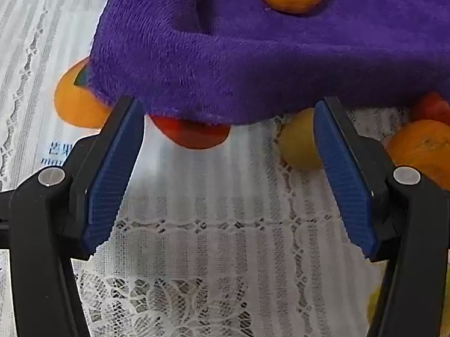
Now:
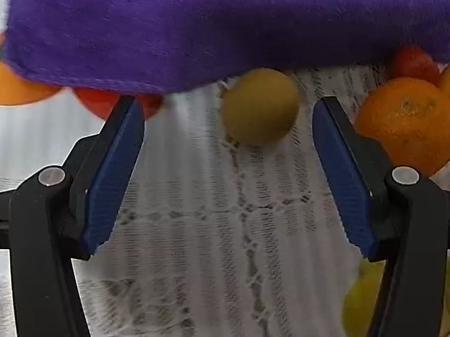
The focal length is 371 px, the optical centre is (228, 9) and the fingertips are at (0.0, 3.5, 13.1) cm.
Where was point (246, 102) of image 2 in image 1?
[298, 134]
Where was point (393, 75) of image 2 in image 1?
[416, 117]
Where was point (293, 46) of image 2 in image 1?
[336, 90]
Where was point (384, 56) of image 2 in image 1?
[409, 101]
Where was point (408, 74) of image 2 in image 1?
[428, 117]
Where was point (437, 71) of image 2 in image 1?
out of view
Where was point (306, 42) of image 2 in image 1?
[347, 87]
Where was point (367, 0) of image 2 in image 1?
[398, 54]
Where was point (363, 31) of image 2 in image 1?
[394, 80]
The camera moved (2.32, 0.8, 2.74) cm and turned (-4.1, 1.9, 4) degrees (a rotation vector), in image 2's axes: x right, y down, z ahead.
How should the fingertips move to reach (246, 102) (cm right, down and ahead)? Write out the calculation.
Match in image 1: (298, 134)
Lens distortion: too large to triangulate
Depth by eye ≈ 12.0 cm
Right of the camera = (x − centre x) × depth / focal length = (246 − 228) × 12.0 / 371 = 0.6 cm
Down from the camera = (y − centre y) × depth / focal length = (102 − 9) × 12.0 / 371 = 3.0 cm
Offset = (right, down, depth) − fingertips = (0.6, 3.0, 12.0) − (0.0, 3.5, 13.1) = (0.6, -0.5, -1.1) cm
Between the fingers? yes
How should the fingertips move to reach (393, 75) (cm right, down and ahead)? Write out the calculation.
Match in image 1: (416, 117)
Lens distortion: too large to triangulate
Depth by eye ≈ 14.8 cm
Right of the camera ≈ 7.1 cm
Down from the camera ≈ 2.9 cm
Offset = (right, down, depth) − fingertips = (7.1, 2.9, 14.8) − (0.0, 3.5, 13.1) = (7.1, -0.6, 1.7) cm
Between the fingers? no
